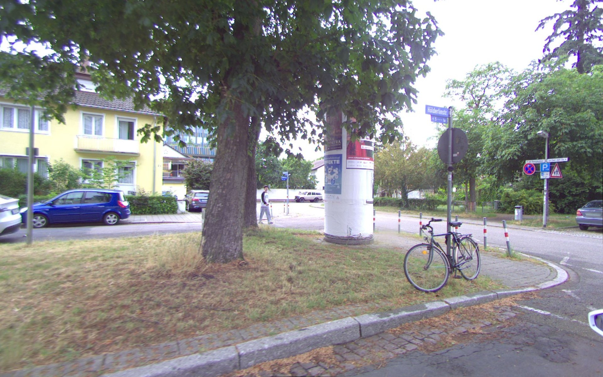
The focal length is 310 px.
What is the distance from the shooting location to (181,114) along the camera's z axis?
5.54 m

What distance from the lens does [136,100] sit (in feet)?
22.0

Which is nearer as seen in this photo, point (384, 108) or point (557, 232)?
point (384, 108)

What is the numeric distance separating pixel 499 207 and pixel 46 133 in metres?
33.9

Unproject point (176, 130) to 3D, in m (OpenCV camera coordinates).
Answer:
(-3.21, -1.47, 7.80)

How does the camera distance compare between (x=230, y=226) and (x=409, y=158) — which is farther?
(x=409, y=158)

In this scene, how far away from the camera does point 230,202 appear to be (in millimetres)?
5133

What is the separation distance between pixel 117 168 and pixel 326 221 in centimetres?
1652

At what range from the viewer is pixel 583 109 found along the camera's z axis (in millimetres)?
16930

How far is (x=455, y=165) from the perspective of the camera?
2234 cm

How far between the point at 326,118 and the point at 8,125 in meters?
21.2

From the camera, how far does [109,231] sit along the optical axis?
927 cm

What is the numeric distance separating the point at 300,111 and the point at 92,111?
789 inches

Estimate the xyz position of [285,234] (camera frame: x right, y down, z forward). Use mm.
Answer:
(-471, 1073, 7957)

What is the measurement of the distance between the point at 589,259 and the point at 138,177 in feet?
78.2

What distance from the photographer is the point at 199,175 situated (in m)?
31.1

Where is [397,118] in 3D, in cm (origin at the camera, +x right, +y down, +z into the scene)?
(171, -127, 568)

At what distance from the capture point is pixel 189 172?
30811mm

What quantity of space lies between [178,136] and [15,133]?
728 inches

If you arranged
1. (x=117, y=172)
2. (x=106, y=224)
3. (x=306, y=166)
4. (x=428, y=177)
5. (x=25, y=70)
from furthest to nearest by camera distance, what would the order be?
1. (x=306, y=166)
2. (x=428, y=177)
3. (x=117, y=172)
4. (x=106, y=224)
5. (x=25, y=70)

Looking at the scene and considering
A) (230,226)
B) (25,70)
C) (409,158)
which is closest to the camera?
(230,226)

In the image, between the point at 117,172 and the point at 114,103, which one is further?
the point at 114,103

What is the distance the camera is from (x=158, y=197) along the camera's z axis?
19190 millimetres
